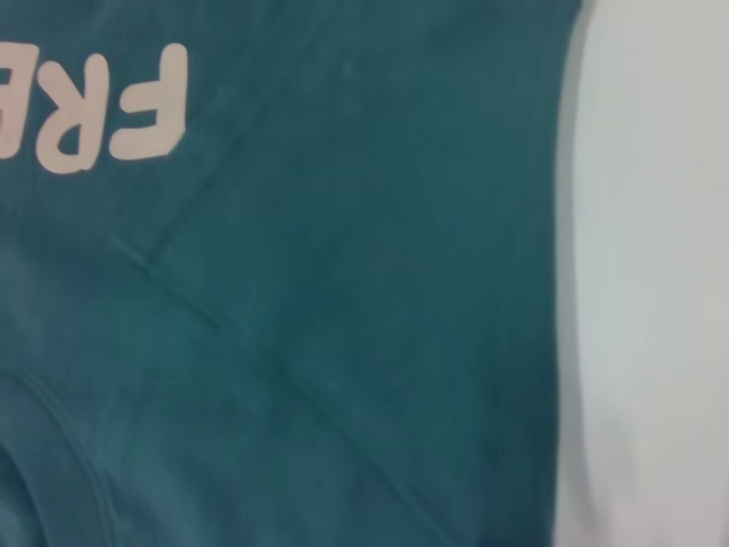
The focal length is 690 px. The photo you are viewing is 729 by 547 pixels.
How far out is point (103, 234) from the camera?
28.5 cm

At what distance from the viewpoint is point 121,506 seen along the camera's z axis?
26.4 cm

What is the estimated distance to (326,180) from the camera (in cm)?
26.3

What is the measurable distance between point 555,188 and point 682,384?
76 mm

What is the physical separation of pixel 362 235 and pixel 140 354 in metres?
0.10

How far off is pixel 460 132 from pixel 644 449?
124 mm

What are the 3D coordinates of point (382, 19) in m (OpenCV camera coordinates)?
(0.004, -0.101, 0.270)

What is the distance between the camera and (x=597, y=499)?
0.22m

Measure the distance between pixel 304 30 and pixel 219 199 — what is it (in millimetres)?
76

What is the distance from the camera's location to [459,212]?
247 millimetres

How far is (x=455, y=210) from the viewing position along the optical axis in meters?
0.25

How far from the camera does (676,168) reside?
0.23 meters

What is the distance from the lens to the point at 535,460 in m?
0.22

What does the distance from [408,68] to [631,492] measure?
16.7 cm

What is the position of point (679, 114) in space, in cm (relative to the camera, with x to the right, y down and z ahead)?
(10.4, -5.6, 23.4)

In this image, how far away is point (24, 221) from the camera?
29.6 cm

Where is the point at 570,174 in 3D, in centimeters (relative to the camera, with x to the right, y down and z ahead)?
(6.9, -3.6, 24.0)

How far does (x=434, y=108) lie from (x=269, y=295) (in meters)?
0.09
